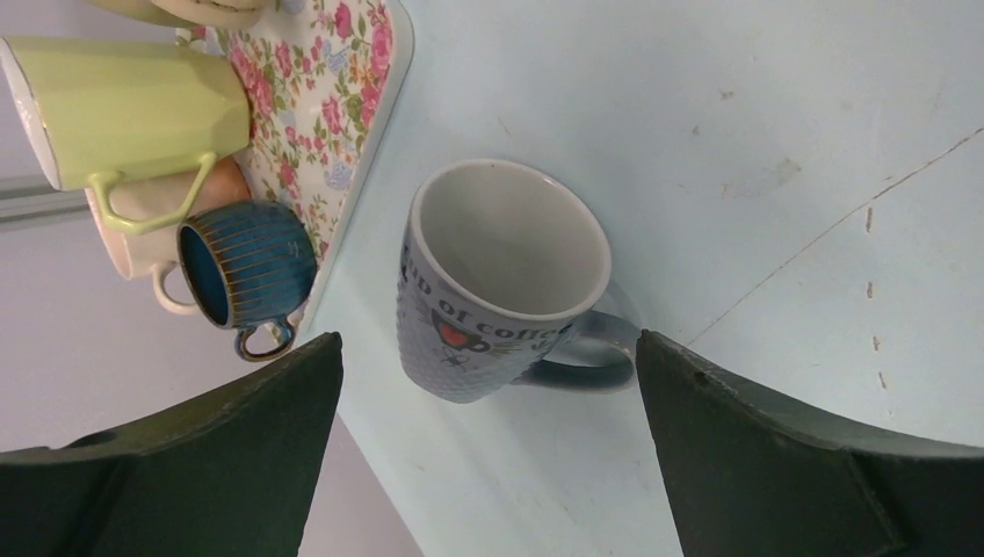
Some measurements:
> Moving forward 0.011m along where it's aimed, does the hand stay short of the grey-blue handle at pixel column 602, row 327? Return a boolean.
True
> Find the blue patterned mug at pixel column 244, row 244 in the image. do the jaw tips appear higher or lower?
In the image, the jaw tips appear lower than the blue patterned mug at pixel column 244, row 244.
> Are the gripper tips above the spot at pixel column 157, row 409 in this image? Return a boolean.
True.
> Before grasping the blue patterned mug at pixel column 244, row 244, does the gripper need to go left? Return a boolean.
True
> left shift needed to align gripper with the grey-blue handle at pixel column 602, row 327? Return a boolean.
False
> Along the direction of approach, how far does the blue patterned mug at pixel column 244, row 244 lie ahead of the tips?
The blue patterned mug at pixel column 244, row 244 is 0.132m ahead.
